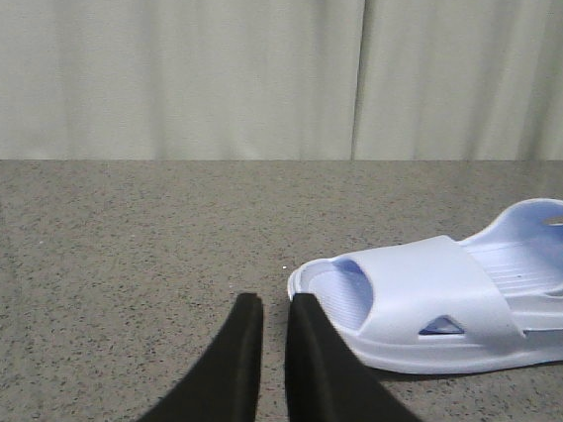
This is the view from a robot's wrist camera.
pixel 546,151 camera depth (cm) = 74.4
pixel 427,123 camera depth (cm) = 67.8
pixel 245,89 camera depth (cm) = 59.1
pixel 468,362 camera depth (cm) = 31.1
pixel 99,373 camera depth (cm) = 29.0
